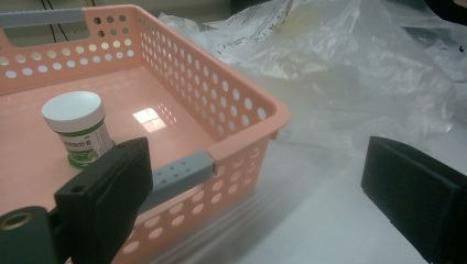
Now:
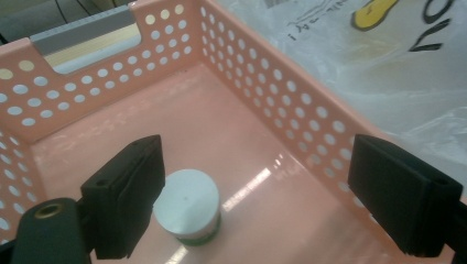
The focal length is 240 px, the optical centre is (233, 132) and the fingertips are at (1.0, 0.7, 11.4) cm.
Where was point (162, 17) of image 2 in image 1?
[108, 21]
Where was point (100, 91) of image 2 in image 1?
[48, 70]
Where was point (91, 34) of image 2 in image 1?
[44, 21]
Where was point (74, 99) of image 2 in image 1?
[22, 71]
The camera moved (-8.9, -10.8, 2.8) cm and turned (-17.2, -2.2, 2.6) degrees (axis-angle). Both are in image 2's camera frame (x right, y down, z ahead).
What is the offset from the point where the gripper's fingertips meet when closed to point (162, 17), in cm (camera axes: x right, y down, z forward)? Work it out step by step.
Same point in image 1: (108, 21)
Lens distortion: small
Corrected for the turn = (108, 21) rotated by (17.2, 2.2, -2.6) degrees = (87, -73)
Parallax in y = -73 - 17 = -90 px
Pixels from centre = -73 - 132 = -205 px
Depth = (focal length × move down - pixels from centre × move ahead) / parallax = (240 × (-10.8) - (-205) × 2.8) / (-90) = (-2592 - (-574)) / (-90) = -2018 / (-90) = 22.4 cm
Right of the camera ≈ -6.7 cm
Down from the camera ≈ -10.9 cm
From the fingertips = (right, down, depth) - fingertips = (-6.7, -10.9, 22.4) - (1.0, 0.7, 11.4) = (-7.7, -11.6, 11.0) cm
Would the fingertips close on that exact spot? no
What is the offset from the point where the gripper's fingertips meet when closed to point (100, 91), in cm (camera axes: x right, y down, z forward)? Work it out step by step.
Same point in image 1: (48, 70)
Lens distortion: small
Corrected for the turn = (48, 70) rotated by (17.2, 2.2, -2.6) degrees = (35, -3)
Parallax in y = -3 - 91 = -94 px
Pixels from centre = -3 - 132 = -135 px
Depth = (focal length × move down - pixels from centre × move ahead) / parallax = (240 × (-10.8) - (-135) × 2.8) / (-94) = (-2592 - (-378)) / (-94) = -2214 / (-94) = 23.6 cm
Right of the camera = (x - centre x) × depth / focal length = (100 - 233) × 23.6 / 240 = -13.1 cm
Down from the camera = (y - centre y) × depth / focal length = (91 - 132) × 23.6 / 240 = -4.0 cm
From the fingertips = (right, down, depth) - fingertips = (-13.1, -4.0, 23.6) - (1.0, 0.7, 11.4) = (-14.1, -4.7, 12.2) cm
Would the fingertips close on that exact spot? no
